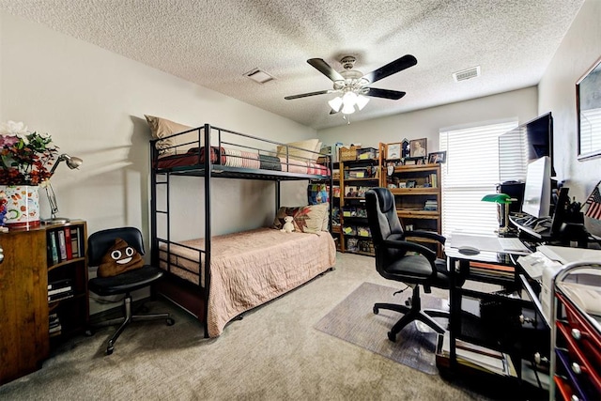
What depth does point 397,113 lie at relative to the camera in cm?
424

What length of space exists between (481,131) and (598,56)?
2.23 m

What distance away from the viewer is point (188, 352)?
177 centimetres

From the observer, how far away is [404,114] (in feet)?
13.9

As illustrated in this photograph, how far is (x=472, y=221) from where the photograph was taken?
372cm

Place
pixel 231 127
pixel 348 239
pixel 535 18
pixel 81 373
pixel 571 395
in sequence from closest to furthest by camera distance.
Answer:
pixel 571 395 < pixel 81 373 < pixel 535 18 < pixel 231 127 < pixel 348 239

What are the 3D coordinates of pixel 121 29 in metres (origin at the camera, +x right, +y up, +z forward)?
(-1.48, 1.42, 2.03)

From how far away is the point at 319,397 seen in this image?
1.38 meters

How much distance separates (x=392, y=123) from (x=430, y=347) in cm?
362

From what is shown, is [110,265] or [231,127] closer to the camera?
[110,265]

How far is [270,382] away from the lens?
1491 mm

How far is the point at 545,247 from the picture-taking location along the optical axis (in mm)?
1227

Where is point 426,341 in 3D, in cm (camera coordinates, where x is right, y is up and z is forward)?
(96, -107, 186)

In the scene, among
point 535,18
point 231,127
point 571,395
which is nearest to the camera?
point 571,395

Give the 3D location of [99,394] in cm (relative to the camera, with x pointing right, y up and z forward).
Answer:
(-115, -111, 140)

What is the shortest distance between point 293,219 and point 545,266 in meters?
2.85

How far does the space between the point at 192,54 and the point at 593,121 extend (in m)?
3.17

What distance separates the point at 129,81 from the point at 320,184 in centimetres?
287

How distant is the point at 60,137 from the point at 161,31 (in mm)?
1236

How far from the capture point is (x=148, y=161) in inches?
104

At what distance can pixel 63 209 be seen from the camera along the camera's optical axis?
6.83 ft

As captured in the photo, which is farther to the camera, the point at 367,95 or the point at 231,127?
the point at 231,127

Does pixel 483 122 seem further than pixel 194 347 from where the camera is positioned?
Yes
